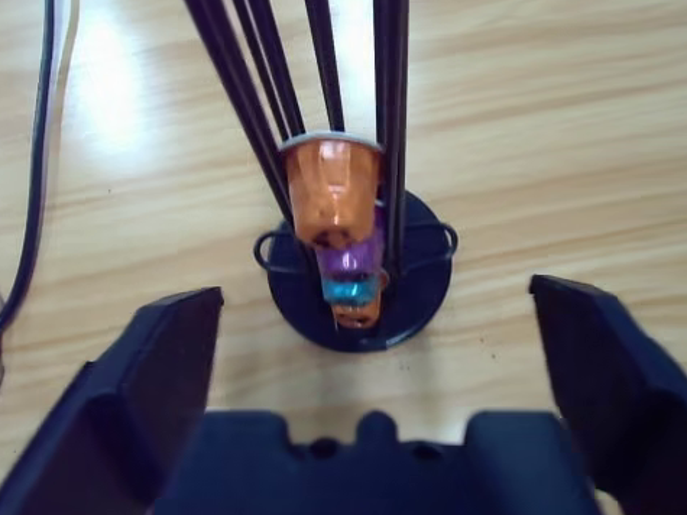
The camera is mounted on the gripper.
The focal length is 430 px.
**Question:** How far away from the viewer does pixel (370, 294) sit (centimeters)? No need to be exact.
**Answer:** 19 centimeters

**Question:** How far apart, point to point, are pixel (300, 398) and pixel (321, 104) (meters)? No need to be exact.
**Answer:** 0.20 meters

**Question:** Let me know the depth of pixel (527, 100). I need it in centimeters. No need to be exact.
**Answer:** 30 centimeters

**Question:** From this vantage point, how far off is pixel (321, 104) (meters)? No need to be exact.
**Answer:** 0.32 meters

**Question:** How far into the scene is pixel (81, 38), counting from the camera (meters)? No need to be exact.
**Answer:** 0.36 meters

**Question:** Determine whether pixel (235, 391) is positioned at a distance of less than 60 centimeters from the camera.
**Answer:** yep

